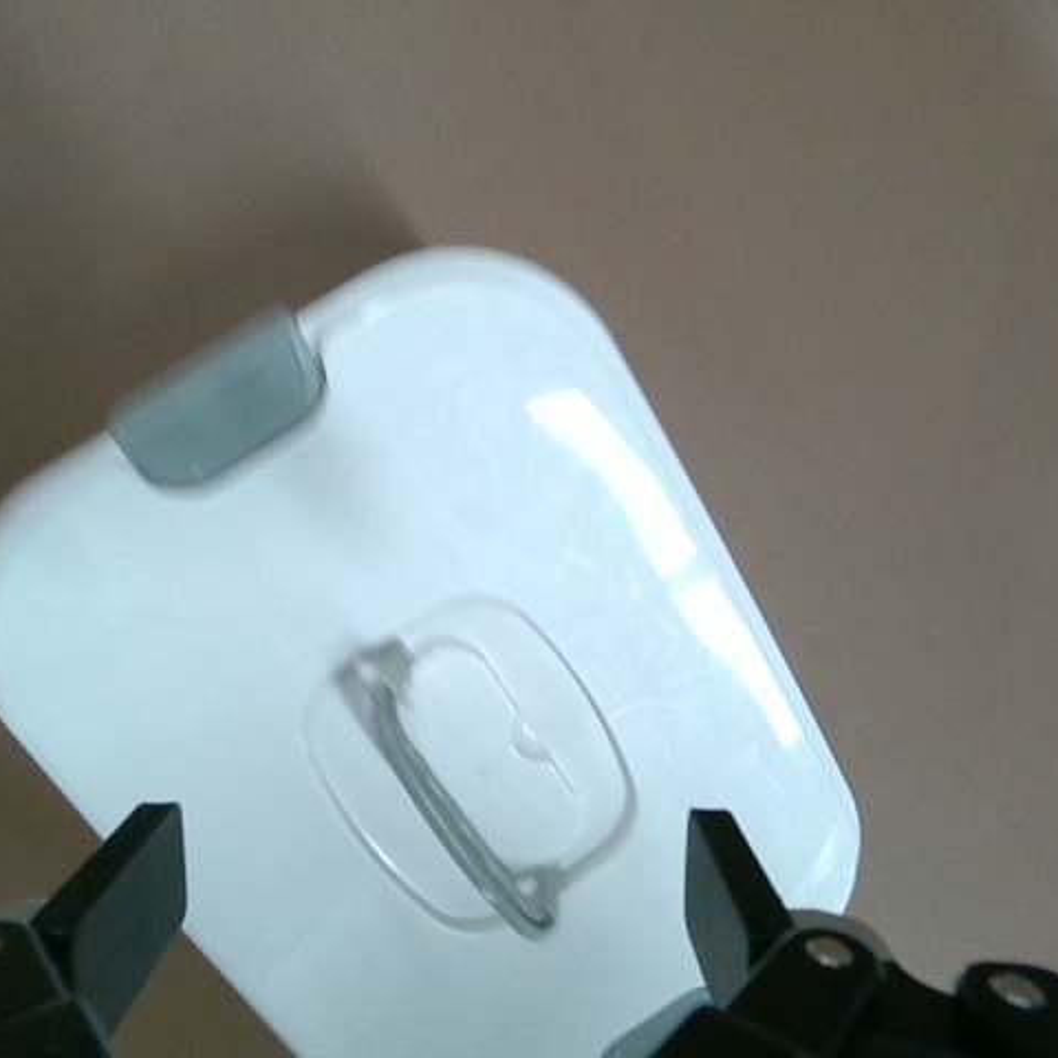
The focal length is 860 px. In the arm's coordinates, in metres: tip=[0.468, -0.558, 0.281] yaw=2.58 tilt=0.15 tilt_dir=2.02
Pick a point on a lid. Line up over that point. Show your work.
Lid: pixel (508, 488)
Going straight down, the gripper lands at: (409, 636)
Gap right in the picture ~ 0.037 m
Gap up in the picture ~ 0.055 m
Picture right, in the arm's axes = (cos(yaw), sin(yaw)) = (cos(2.58), sin(2.58)) = (-0.846, 0.533)
Picture up, in the arm's axes = (-sin(yaw), cos(yaw)) = (-0.533, -0.846)
Move = gap right * picture right + gap up * picture up = 0.037 * (-0.846, 0.533) + 0.055 * (-0.533, -0.846) = (-0.061, -0.027) m
New position = tip + move = (0.468, -0.558) + (-0.061, -0.027) = (0.407, -0.585) m
Distance to move = sqrt((-0.061)**2 + (-0.027)**2) = 0.067 m
Lined up to begin with (within 0.02 m)? 0.067 >= 0.02, so no
